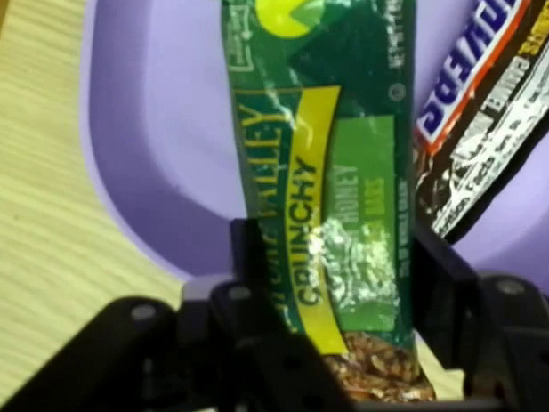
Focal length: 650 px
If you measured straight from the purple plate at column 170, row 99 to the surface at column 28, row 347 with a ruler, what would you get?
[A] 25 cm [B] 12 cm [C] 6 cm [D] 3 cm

[B]

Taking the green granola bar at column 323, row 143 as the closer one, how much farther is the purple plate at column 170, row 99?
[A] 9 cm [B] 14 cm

[A]

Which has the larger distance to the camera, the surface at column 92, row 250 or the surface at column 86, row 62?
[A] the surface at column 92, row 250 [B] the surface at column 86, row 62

[A]

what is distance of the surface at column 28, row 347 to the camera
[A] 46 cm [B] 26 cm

[B]

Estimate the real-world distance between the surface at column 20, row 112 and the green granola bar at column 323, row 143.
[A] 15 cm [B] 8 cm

[A]

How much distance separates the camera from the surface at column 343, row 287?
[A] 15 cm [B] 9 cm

[A]

